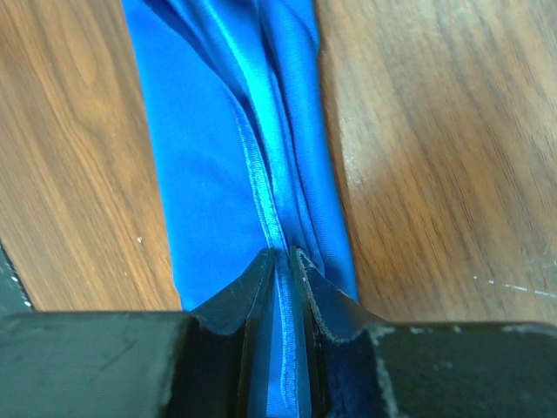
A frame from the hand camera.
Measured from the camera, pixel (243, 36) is 123mm away.
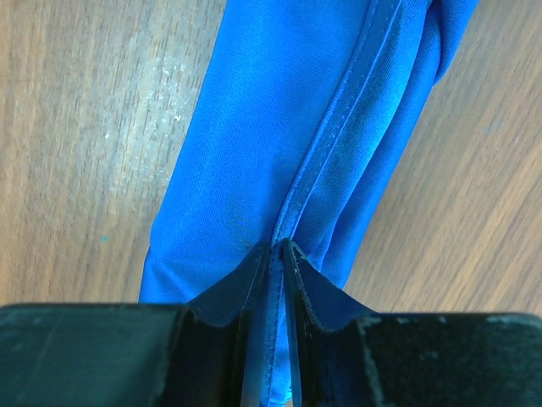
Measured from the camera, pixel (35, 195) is 143mm away.
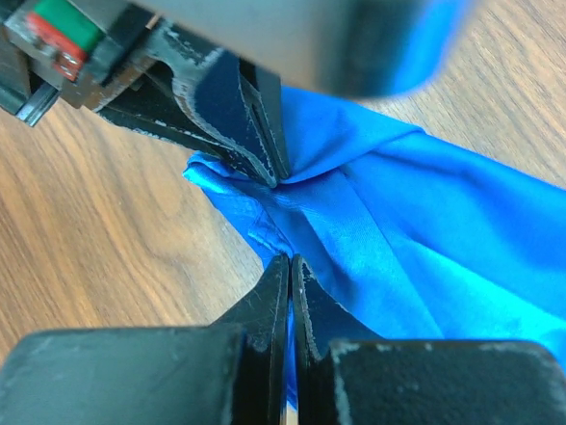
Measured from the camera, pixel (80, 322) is 213mm away.
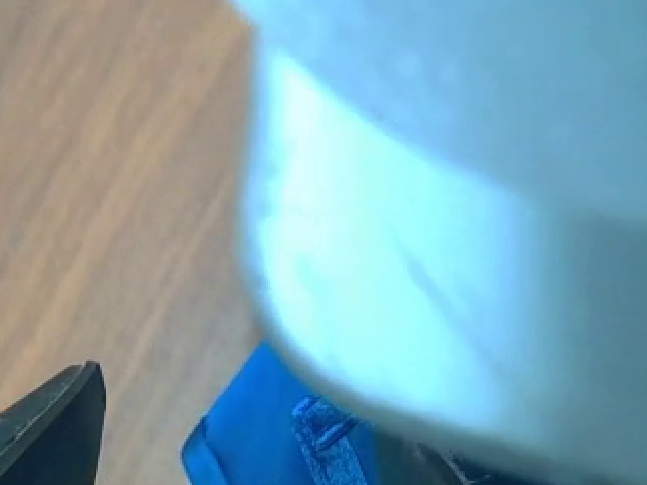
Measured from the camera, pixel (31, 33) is 217mm away.
